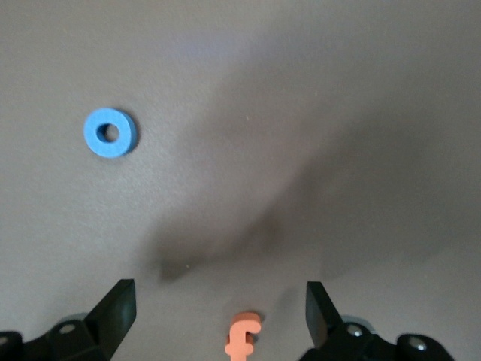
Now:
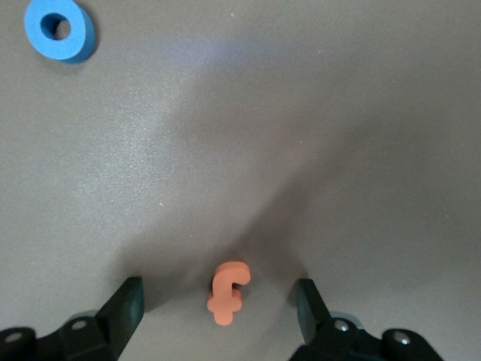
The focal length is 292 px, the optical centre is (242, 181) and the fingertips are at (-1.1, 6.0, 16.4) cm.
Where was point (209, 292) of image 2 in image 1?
[226, 339]
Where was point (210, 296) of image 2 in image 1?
[226, 342]
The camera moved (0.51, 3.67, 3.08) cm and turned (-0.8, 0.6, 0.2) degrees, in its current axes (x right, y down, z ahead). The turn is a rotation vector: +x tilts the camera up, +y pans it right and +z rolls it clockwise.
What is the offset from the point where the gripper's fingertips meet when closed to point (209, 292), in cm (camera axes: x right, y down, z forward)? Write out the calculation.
Match in image 1: (226, 339)
Lens distortion: small
Without the rotation = (226, 339) rotated by (0.8, -0.6, -0.2) degrees = (224, 334)
Shift in y = 334 − 292 = 42 px
Pixels from centre = 334 − 181 = 153 px
Depth = (focal length × move down − pixels from centre × move ahead) / shift = (292 × 3.67 − 153 × 3.08) / 42 = (1071.64 − 471.24) / 42 = 600.4 / 42 = 14.3 cm
Right of the camera = (x − centre x) × depth / focal length = (209 − 242) × 14.3 / 292 = -1.6 cm
Down from the camera = (y − centre y) × depth / focal length = (292 − 181) × 14.3 / 292 = 5.4 cm
Offset = (right, down, depth) − fingertips = (-1.6, 5.4, 14.3) − (-1.1, 6.0, 16.4) = (-0.5, -0.6, -2.1) cm
Is that point where the fingertips would close? yes
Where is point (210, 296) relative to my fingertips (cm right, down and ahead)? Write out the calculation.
Match in image 1: (226, 342)
Lens distortion: small
Without the rotation = (226, 342) rotated by (0.8, -0.6, -0.2) degrees = (224, 337)
Shift in y = 337 − 296 = 41 px
Pixels from centre = 337 − 181 = 156 px
Depth = (focal length × move down − pixels from centre × move ahead) / shift = (292 × 3.67 − 156 × 3.08) / 41 = (1071.64 − 480.48) / 41 = 591.16 / 41 = 14.4 cm
Right of the camera = (x − centre x) × depth / focal length = (210 − 242) × 14.4 / 292 = -1.6 cm
Down from the camera = (y − centre y) × depth / focal length = (296 − 181) × 14.4 / 292 = 5.7 cm
Offset = (right, down, depth) − fingertips = (-1.6, 5.7, 14.4) − (-1.1, 6.0, 16.4) = (-0.5, -0.3, -2.0) cm
Is that point where the fingertips would close? yes
